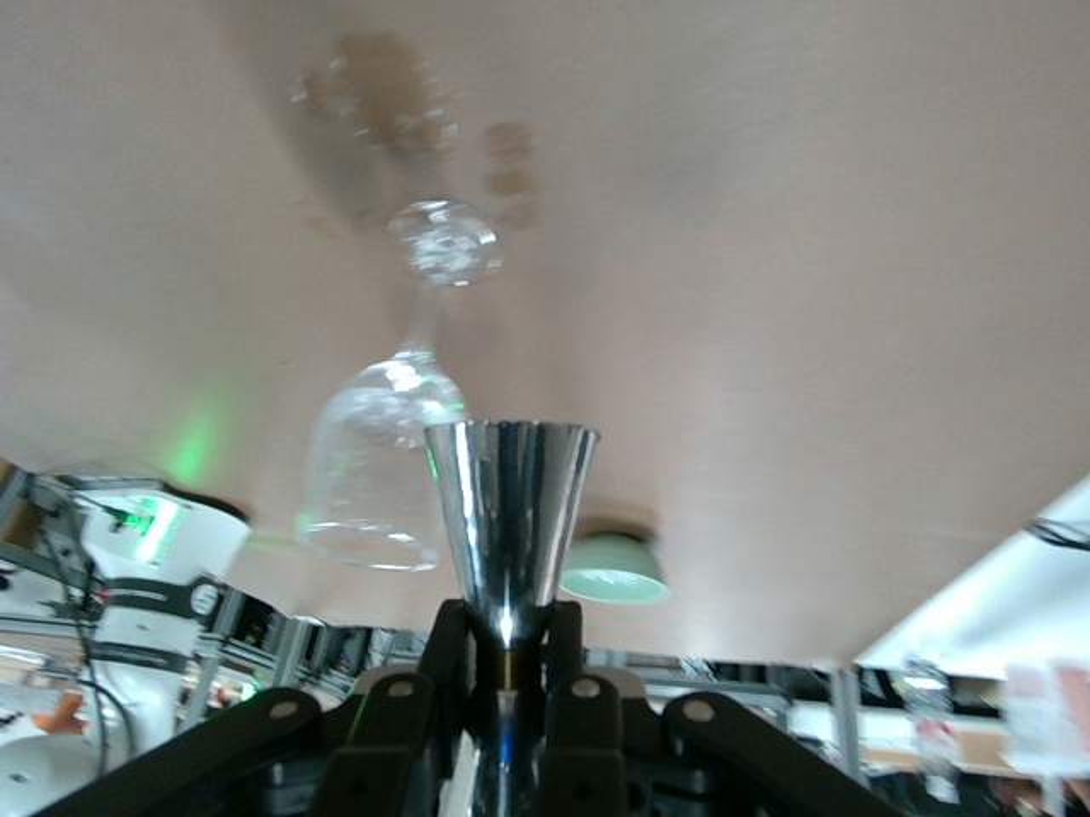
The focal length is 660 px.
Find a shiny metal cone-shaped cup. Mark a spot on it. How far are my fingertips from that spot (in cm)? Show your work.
Where the fingertips would meet: pixel (508, 665), depth ~ 16.4 cm
Shiny metal cone-shaped cup: pixel (513, 477), depth ~ 13.4 cm
Ahead = object depth - fingertip depth = 13.4 - 16.4 = -3.0 cm
Right of the fingertips ~ 0.3 cm
Down from the fingertips ~ -5.0 cm
Total distance = sqrt(ahead**2 + right**2 + down**2) = sqrt((-3.0)**2 + 0.3**2 + (-5.0)**2) = 5.8 cm
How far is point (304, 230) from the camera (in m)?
0.408
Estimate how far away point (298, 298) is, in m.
0.469
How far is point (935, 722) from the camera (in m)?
1.154
